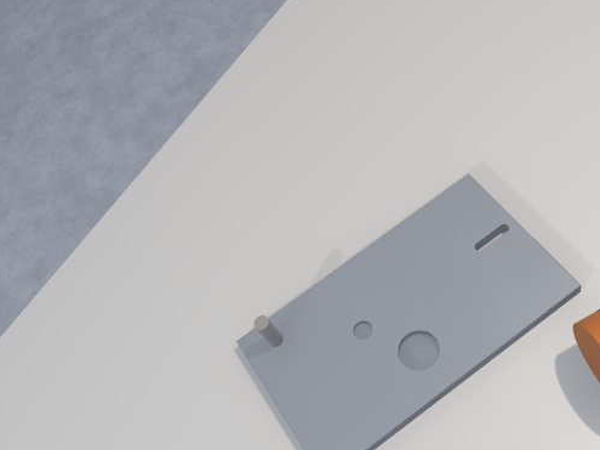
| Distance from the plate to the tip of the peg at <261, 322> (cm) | 3 |
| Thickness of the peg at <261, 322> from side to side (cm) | 1 |
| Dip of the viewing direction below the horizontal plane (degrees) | 56 |
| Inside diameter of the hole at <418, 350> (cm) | 3 |
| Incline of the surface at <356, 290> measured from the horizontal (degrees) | 0 |
